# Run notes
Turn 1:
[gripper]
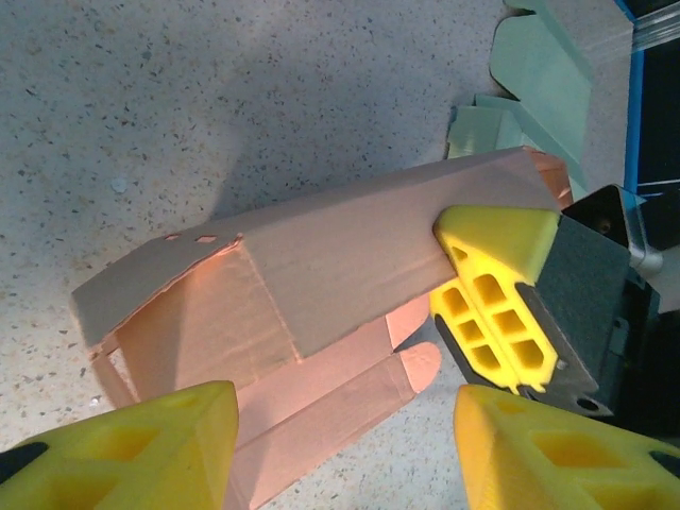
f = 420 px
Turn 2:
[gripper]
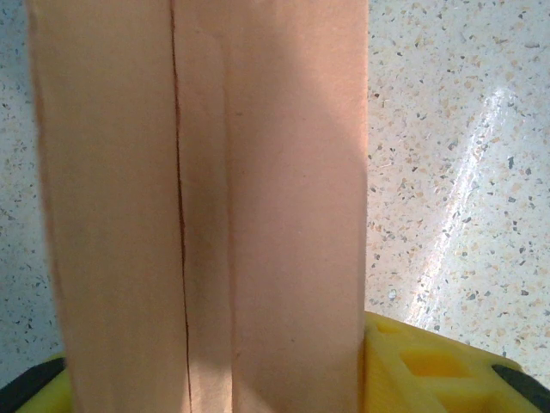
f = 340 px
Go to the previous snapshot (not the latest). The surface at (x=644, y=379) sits 12.9cm from the camera.
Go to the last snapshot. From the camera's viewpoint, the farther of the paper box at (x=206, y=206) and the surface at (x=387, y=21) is the surface at (x=387, y=21).
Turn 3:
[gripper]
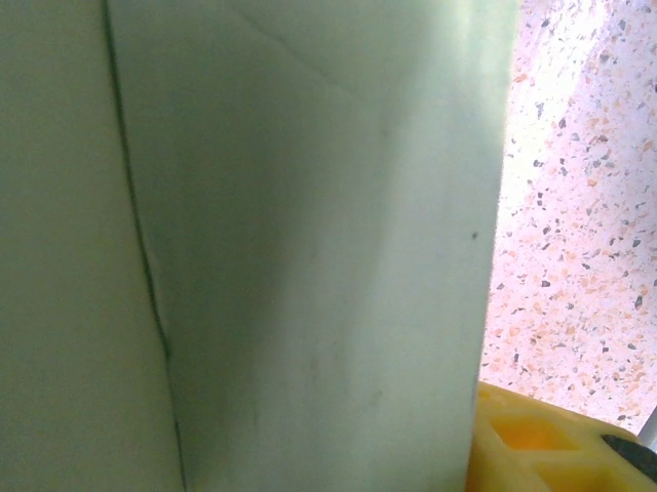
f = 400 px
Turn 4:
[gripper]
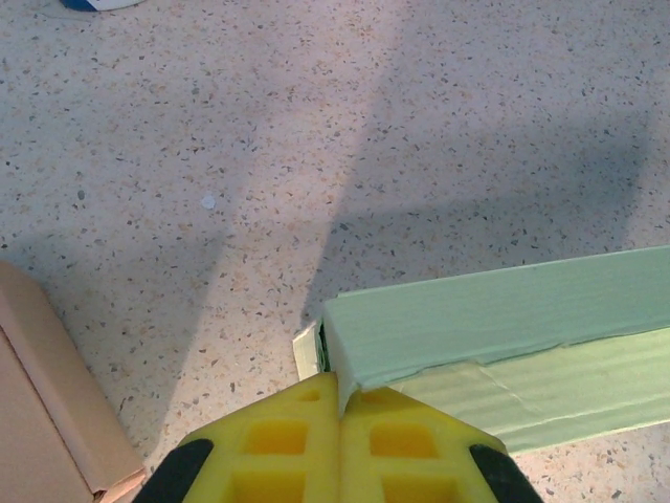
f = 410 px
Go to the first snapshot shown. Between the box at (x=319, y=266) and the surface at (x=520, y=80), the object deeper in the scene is the surface at (x=520, y=80).
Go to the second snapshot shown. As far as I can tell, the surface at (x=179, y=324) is 6.5cm from the camera.
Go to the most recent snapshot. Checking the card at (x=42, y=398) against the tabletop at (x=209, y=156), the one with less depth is the card.
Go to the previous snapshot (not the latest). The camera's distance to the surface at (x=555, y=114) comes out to 13.7cm.
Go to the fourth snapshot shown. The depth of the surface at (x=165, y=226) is 20.7cm.
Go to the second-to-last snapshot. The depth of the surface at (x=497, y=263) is 15.2cm.
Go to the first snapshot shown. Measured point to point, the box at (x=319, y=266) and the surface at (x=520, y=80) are 38.2cm apart.
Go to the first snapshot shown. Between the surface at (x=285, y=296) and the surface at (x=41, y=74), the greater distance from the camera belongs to the surface at (x=41, y=74).
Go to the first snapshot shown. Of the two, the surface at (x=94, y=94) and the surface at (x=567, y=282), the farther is the surface at (x=94, y=94).
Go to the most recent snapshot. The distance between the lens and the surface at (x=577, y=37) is 28.9cm.
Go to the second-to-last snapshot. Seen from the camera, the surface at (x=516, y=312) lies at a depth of 15.8cm.
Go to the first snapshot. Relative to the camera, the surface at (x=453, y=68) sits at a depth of 37.0cm.
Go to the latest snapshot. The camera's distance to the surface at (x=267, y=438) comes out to 7.2cm.
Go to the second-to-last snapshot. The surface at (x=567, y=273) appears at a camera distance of 15.2cm.
